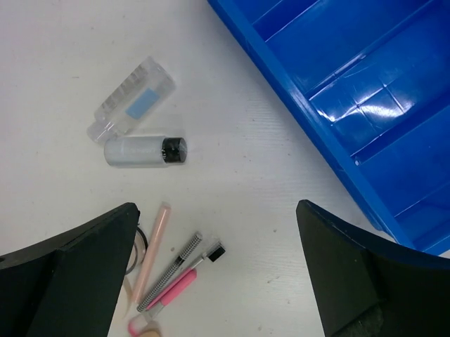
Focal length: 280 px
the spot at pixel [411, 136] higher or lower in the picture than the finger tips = higher
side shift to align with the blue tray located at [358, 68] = right by 148 mm
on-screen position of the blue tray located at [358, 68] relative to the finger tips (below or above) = above
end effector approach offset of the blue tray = 191 mm
